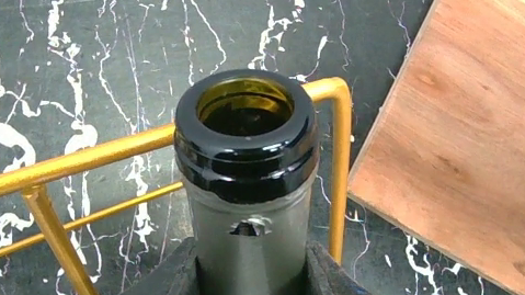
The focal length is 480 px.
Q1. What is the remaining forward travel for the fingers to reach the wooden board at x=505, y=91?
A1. 22.1 centimeters from the fingertips.

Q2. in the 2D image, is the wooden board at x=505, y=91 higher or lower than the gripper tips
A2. In the 2D image, the wooden board at x=505, y=91 appears higher than the gripper tips.

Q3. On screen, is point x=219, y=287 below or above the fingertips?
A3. In the shot, point x=219, y=287 is below the fingertips.

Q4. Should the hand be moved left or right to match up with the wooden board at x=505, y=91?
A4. Should be right.

